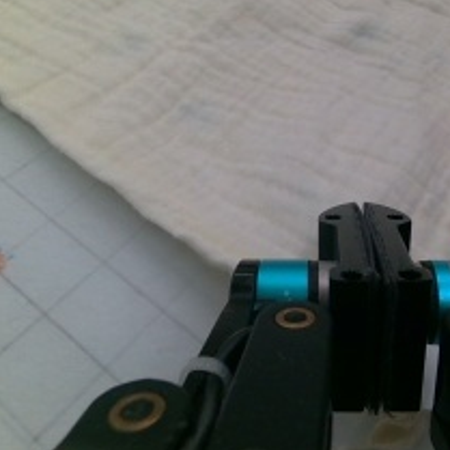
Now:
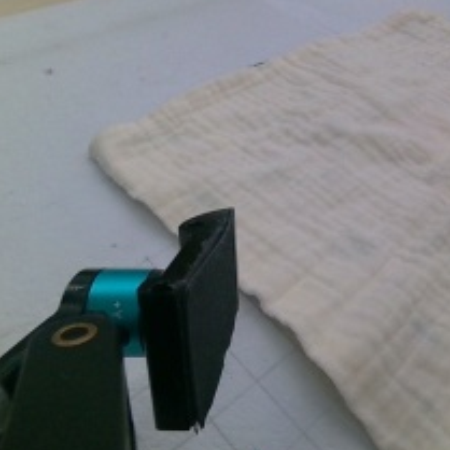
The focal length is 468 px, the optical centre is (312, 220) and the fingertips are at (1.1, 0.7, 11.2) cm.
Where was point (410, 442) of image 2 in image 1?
[169, 195]
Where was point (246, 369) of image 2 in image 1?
out of view
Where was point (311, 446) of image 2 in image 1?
[57, 230]
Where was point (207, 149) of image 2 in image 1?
out of view
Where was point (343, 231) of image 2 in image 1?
[116, 30]
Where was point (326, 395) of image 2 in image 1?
[79, 181]
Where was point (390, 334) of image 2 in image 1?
[151, 119]
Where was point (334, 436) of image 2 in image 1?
[86, 217]
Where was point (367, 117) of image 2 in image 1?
out of view
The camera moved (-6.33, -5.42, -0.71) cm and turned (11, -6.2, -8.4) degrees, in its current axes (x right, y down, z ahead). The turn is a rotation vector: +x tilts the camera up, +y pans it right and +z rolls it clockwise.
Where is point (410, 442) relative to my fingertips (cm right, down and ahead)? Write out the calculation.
Match in image 1: (169, 195)
Lens distortion: small
Without the rotation = (169, 195) rotated by (-11, 6.2, 8.4) degrees = (221, 268)
Shift in x = 221 - 410 = -189 px
Pixels from centre = 221 - 312 = -91 px
Depth = (focal length · move right - pixels from centre · move ahead) / shift = (468 · (-6.33) - (-91) · (-0.71)) / (-189) = (-2962.44 - 64.61) / (-189) = -3027.05 / (-189) = 16.0 cm
Right of the camera = (x - centre x) · depth / focal length = (410 - 312) · 16.0 / 468 = 3.4 cm
Down from the camera = (y - centre y) · depth / focal length = (442 - 220) · 16.0 / 468 = 7.6 cm
Offset = (right, down, depth) - fingertips = (3.4, 7.6, 16.0) - (1.1, 0.7, 11.2) = (2.3, 6.9, 4.8) cm
Would closing now pinch that exact spot? no
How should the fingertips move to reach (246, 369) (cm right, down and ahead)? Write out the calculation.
Match in image 1: out of view, so can't triangulate
Depth ≈ 16.4 cm
Right of the camera = (x - centre x) · depth / focal length = (246 - 312) · 16.4 / 468 = -2.3 cm
Down from the camera = (y - centre y) · depth / focal length = (369 - 220) · 16.4 / 468 = 5.2 cm
Offset = (right, down, depth) - fingertips = (-2.3, 5.2, 16.4) - (1.1, 0.7, 11.2) = (-3.4, 4.5, 5.2) cm
Would closing now pinch that exact spot? no
